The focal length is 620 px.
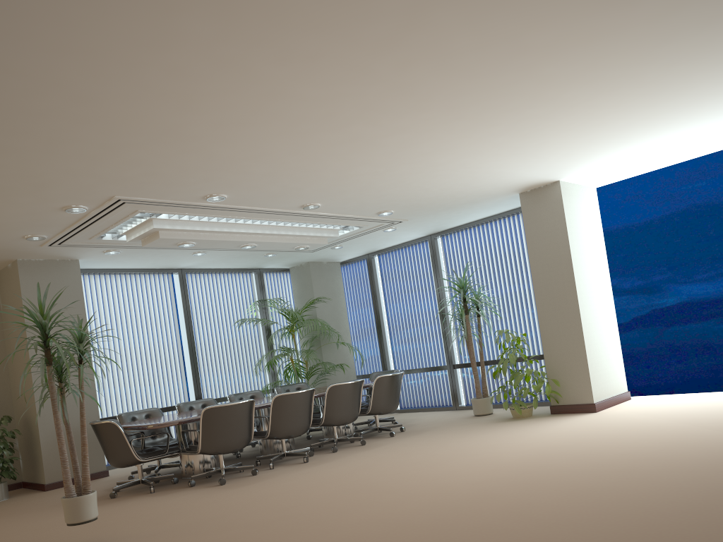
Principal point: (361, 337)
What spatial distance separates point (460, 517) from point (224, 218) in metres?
5.11

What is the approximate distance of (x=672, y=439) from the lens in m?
5.64

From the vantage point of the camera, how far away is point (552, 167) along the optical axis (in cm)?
740

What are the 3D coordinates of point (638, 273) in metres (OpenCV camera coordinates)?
(14.13, -3.25, 31.75)

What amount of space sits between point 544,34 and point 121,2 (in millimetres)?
2566

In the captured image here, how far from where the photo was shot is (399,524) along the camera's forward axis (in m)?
4.17

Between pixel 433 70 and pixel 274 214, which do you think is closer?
pixel 433 70

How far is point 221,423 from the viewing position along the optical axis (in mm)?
6627

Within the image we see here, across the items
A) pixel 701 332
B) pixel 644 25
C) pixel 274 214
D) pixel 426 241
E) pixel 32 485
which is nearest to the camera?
pixel 644 25

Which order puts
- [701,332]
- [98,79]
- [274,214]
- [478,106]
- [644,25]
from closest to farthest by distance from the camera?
[98,79]
[644,25]
[478,106]
[274,214]
[701,332]

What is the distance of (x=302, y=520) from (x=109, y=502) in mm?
2973

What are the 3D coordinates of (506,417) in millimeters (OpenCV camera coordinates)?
(2044, 1131, 8772)

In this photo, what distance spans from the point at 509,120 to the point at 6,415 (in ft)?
25.0

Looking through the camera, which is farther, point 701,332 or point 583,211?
point 701,332

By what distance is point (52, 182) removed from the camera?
5458mm

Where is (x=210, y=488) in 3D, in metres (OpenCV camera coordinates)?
(-1.60, 1.59, 6.56)

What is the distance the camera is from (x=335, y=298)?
1204 centimetres

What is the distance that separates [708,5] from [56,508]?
23.8 feet

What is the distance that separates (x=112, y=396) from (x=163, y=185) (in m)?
4.70

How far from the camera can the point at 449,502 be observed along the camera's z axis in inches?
178

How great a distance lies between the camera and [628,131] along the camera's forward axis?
6.40 m

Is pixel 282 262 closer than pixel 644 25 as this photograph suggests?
No

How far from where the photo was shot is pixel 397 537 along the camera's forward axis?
152 inches
